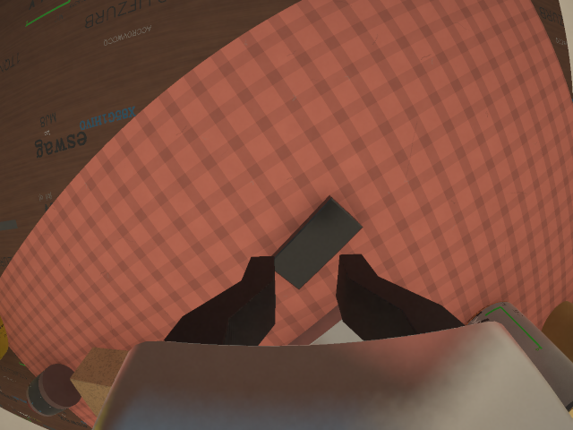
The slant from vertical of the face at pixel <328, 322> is 0°.
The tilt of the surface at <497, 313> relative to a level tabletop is 90°.
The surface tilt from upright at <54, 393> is 1°.
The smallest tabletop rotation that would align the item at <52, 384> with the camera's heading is 54°.
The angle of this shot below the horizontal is 73°.
